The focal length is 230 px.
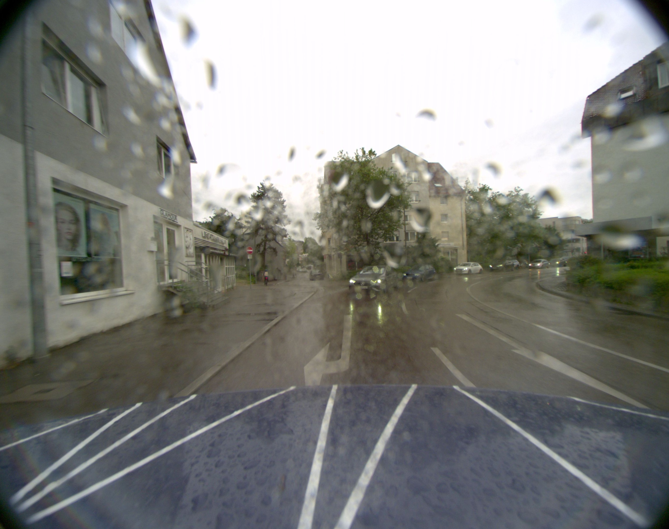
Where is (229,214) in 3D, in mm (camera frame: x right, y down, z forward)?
(-19638, -9722, 43238)

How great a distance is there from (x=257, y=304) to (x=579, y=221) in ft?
349

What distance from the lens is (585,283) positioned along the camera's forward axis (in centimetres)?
999

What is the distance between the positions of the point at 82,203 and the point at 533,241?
172 feet

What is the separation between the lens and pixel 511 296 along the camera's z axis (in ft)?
40.3

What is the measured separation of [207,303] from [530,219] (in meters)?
51.6

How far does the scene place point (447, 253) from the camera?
39672mm

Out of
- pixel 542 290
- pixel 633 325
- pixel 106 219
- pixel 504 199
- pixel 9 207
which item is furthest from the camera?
pixel 504 199

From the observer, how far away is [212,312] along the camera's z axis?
804 centimetres

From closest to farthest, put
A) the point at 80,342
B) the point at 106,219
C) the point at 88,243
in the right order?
1. the point at 80,342
2. the point at 88,243
3. the point at 106,219

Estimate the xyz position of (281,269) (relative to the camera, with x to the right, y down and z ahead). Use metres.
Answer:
(-11.31, 0.42, 48.99)

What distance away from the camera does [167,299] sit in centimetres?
848

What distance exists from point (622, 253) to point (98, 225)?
77.9 ft

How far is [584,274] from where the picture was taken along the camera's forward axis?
37.1 ft

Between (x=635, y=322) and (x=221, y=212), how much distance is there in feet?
151

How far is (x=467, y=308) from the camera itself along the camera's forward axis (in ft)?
29.5

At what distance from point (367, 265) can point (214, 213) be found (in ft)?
99.2

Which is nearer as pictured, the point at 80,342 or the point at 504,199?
the point at 80,342

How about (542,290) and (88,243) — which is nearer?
(88,243)

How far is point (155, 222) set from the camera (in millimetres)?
8220

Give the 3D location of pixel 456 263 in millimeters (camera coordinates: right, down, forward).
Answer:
(18422, -577, 35884)

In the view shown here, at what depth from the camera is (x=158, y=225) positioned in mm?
8447

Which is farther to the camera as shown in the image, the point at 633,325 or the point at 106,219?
the point at 633,325
